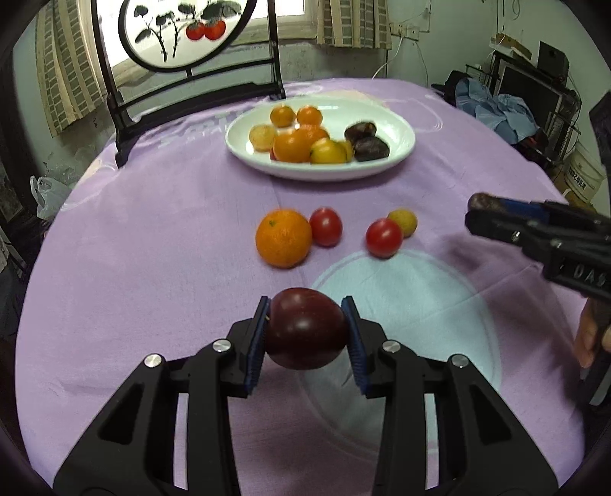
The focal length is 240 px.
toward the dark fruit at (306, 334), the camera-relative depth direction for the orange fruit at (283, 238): closer
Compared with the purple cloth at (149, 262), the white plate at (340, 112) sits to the right in the photo.
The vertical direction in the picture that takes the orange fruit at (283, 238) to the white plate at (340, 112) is up.
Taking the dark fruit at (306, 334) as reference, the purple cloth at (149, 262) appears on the left side in the photo.
